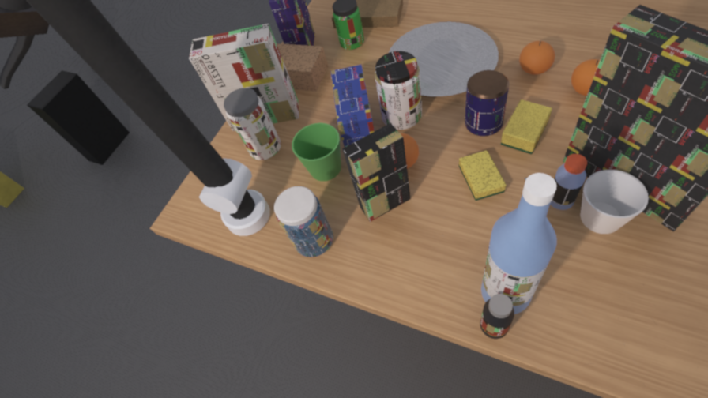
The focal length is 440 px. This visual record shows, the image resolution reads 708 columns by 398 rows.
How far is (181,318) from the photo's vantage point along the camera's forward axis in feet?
5.34

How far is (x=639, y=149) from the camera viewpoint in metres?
0.65

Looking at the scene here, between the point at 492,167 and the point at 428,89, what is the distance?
0.818ft

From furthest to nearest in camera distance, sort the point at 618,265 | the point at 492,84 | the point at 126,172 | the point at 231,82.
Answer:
1. the point at 126,172
2. the point at 231,82
3. the point at 492,84
4. the point at 618,265

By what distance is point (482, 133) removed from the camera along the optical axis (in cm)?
85.5

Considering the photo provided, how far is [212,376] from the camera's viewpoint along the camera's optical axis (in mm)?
1492

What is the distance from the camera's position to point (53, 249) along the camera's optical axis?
1.91 meters

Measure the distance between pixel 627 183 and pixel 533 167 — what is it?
15.8cm

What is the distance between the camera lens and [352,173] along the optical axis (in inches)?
28.02

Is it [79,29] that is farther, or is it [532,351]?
[532,351]

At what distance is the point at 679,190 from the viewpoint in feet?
2.10

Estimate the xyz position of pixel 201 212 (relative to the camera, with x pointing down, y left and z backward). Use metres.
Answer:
(0.026, 0.310, -0.887)

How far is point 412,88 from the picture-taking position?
2.698 feet

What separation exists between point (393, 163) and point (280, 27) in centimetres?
52.3

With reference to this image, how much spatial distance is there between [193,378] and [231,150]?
94.3cm

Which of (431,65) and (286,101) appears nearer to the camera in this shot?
(286,101)

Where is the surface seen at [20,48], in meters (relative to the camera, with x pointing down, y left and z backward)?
(-0.230, 0.509, -0.668)

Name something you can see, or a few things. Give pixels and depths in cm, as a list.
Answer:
- can (486, 102): 78.5 cm
- box (378, 171): 70.4 cm
- cup (611, 200): 73.1 cm
- jar (348, 24): 101.2 cm
